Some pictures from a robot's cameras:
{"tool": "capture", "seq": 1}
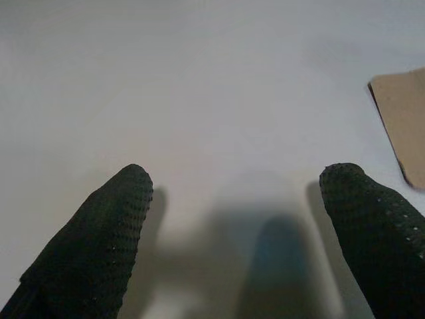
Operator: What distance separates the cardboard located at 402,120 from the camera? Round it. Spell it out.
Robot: Fourteen centimetres.
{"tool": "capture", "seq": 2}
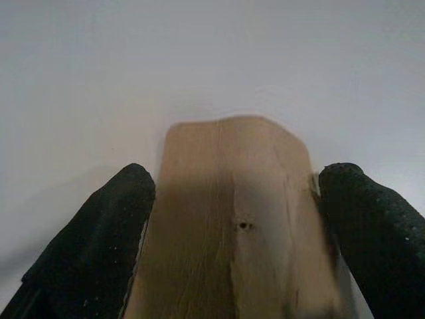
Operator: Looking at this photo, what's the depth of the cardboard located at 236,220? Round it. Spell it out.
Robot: Eight centimetres.
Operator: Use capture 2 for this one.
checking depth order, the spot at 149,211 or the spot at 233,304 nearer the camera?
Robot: The spot at 233,304.
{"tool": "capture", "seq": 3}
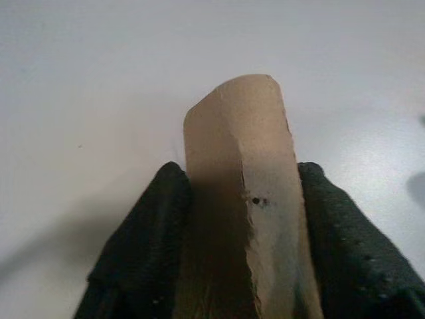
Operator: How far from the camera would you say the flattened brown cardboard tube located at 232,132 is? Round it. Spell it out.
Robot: Nine centimetres.
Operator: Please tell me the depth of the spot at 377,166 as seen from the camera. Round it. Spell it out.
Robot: Twelve centimetres.
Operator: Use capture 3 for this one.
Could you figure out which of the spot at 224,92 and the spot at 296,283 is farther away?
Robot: The spot at 224,92.
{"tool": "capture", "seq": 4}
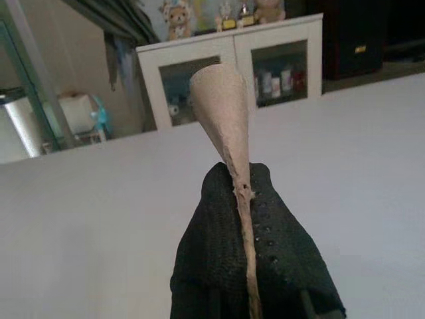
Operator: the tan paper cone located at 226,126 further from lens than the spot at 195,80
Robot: No.
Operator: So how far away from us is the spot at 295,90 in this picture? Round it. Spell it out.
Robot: One hundred four centimetres.
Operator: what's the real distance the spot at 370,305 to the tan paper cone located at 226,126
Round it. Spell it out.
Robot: Sixteen centimetres.
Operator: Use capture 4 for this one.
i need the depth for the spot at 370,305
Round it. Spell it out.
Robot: Seventeen centimetres.
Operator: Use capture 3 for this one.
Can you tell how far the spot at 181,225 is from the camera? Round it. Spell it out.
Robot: Seven centimetres.
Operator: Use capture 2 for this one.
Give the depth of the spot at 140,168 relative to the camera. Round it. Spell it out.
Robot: Nine centimetres.
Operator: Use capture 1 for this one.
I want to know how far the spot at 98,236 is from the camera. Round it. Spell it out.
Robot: Six centimetres.
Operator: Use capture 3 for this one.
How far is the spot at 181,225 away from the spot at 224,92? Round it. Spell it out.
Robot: Five centimetres.
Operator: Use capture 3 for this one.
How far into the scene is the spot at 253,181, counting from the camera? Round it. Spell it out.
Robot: Eight centimetres.
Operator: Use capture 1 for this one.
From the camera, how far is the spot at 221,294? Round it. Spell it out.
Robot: Ten centimetres.
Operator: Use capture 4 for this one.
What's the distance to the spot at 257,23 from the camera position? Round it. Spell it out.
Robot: One hundred nine centimetres.
